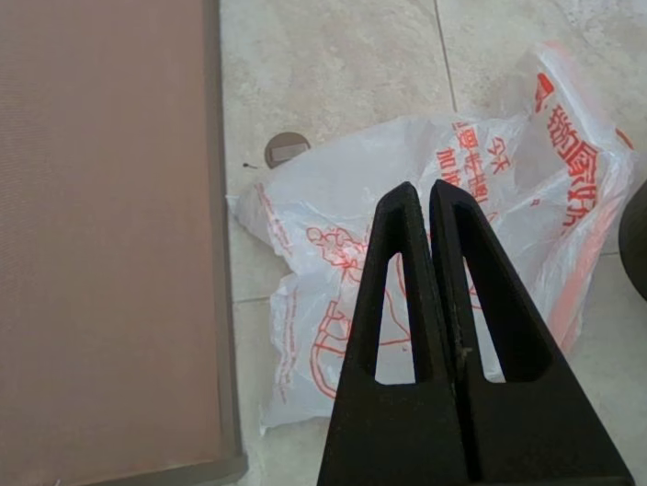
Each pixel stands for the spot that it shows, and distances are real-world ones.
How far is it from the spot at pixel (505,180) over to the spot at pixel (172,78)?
367 mm
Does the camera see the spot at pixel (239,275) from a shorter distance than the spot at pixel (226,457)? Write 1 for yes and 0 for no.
0
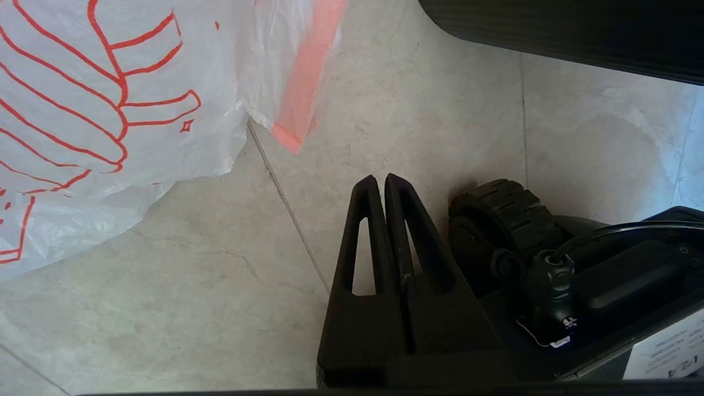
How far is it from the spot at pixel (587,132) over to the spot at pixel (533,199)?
203 mm
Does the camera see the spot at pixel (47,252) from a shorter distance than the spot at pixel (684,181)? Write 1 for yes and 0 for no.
1
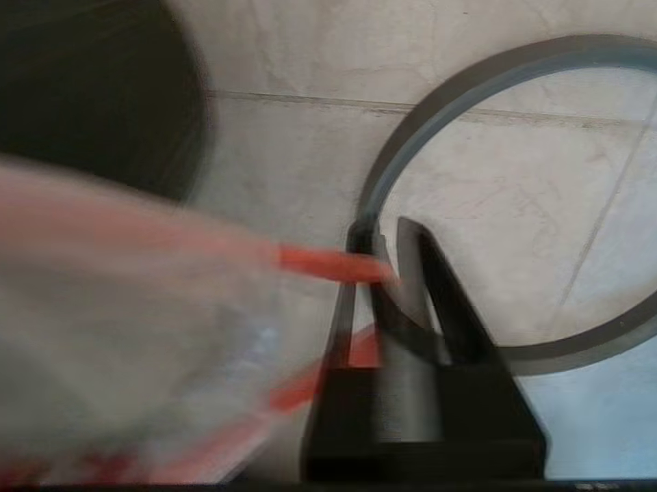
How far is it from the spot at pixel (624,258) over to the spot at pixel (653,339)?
101 mm
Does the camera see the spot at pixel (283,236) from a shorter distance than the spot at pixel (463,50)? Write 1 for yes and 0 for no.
0
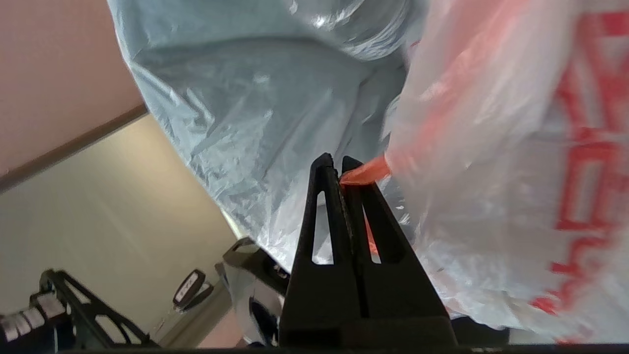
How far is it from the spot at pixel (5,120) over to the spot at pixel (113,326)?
368 mm
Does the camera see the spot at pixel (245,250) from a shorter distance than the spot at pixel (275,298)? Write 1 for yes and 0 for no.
0
